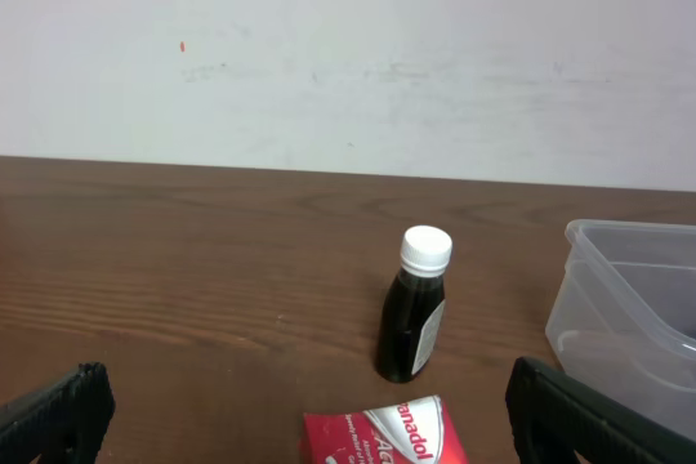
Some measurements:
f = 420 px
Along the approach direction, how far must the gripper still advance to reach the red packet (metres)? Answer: 0.086 m
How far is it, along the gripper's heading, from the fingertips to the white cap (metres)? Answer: 0.157 m
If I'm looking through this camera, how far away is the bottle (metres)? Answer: 0.267 m
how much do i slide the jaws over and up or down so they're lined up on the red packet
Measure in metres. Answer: 0.056 m right, then 0.128 m down
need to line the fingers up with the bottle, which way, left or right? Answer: right
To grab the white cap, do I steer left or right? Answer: right
